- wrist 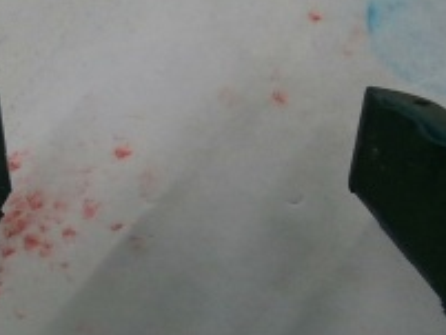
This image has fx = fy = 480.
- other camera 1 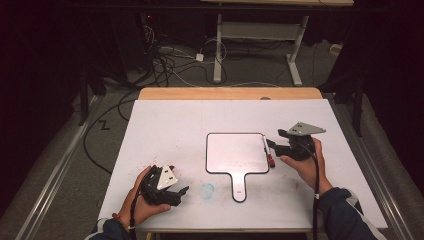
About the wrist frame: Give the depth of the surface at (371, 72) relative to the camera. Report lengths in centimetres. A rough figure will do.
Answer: Close to 14 centimeters.
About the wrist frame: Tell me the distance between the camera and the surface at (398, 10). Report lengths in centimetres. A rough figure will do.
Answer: Somewhere near 14 centimeters.
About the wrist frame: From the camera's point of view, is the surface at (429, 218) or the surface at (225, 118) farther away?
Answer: The surface at (225, 118) is deeper.
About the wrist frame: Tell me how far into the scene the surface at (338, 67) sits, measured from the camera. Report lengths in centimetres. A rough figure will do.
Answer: Maybe 14 centimeters.
